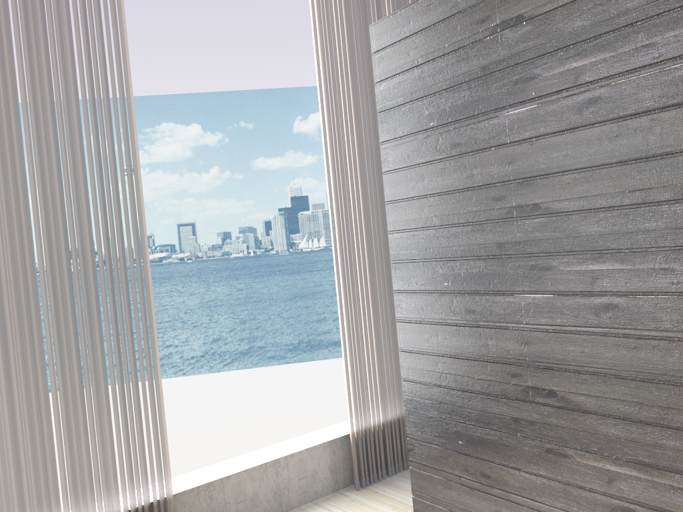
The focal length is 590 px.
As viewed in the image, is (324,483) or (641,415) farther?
(324,483)

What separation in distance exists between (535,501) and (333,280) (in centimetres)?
2990

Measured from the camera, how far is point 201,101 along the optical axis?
101 ft

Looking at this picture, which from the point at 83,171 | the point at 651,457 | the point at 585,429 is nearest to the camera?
the point at 651,457

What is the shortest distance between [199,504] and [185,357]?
29.7 m

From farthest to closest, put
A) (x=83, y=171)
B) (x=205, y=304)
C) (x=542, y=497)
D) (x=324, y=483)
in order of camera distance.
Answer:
1. (x=205, y=304)
2. (x=324, y=483)
3. (x=83, y=171)
4. (x=542, y=497)

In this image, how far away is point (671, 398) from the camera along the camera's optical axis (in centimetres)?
166

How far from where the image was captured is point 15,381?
205 cm

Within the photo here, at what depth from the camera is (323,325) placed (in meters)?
31.9

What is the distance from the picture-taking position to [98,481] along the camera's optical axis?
86.6 inches

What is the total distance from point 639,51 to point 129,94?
5.91ft

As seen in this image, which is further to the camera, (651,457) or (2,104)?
(2,104)

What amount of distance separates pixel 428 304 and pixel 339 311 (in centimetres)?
69

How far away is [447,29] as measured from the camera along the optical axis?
2.17 meters

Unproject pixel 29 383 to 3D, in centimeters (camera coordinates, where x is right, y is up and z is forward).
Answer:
(-112, -45, 211)

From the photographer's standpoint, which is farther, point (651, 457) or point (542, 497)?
point (542, 497)

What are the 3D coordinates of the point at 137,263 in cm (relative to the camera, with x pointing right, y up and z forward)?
(-80, -3, 232)

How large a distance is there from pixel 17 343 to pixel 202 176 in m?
29.9

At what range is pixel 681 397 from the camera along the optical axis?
64.4 inches

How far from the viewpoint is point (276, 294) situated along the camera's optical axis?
3151 cm

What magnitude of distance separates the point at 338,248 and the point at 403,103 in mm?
871

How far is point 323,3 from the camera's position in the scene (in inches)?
116

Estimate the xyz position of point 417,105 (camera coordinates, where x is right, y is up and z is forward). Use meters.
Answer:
(0.30, 0.59, 2.32)
